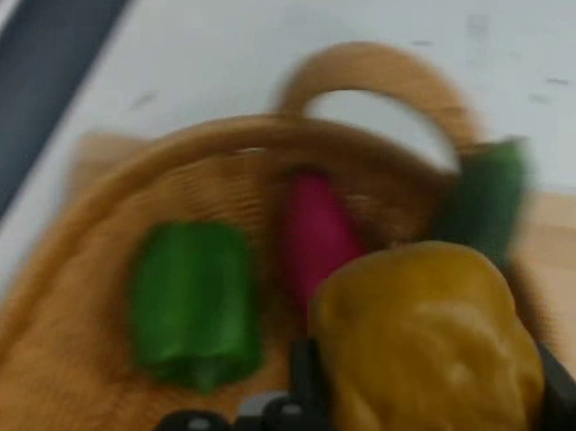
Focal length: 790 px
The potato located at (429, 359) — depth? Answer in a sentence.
The picture puts the potato located at (429, 359) at a depth of 153 mm.
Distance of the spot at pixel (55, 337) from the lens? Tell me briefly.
The depth of the spot at pixel (55, 337) is 410 mm.
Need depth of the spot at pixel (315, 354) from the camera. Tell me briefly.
The spot at pixel (315, 354) sits 172 mm from the camera.
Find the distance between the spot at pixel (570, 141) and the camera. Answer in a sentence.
The range from the camera to the spot at pixel (570, 141) is 469 mm.
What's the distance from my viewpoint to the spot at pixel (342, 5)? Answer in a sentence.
From where the picture was taken, the spot at pixel (342, 5) is about 513 mm away.
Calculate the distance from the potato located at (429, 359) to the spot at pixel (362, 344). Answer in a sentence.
The distance from the potato located at (429, 359) to the spot at pixel (362, 344) is 14 mm.
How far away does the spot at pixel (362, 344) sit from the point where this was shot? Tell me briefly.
The depth of the spot at pixel (362, 344) is 158 mm.
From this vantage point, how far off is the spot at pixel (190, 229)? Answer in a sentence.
The camera sees the spot at pixel (190, 229) at a depth of 391 mm.
